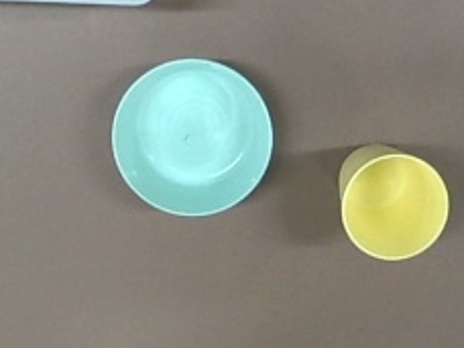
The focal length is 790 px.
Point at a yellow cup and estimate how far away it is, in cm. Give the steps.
Location: (393, 198)
Endpoints: (340, 203), (448, 203)
Span in pixels = 448 - 340 = 108 px
Actual span ≈ 8.4 cm
Distance = focal length × actual span / span in pixels = 790 × 8.4 / 108 = 61.4 cm
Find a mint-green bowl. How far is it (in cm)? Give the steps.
Location: (192, 137)
Endpoints: (112, 138), (273, 138)
Span in pixels = 273 - 112 = 161 px
Actual span ≈ 12.5 cm
Distance = focal length × actual span / span in pixels = 790 × 12.5 / 161 = 61.3 cm
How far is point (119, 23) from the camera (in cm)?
61.7
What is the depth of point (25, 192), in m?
0.639
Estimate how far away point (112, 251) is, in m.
0.649
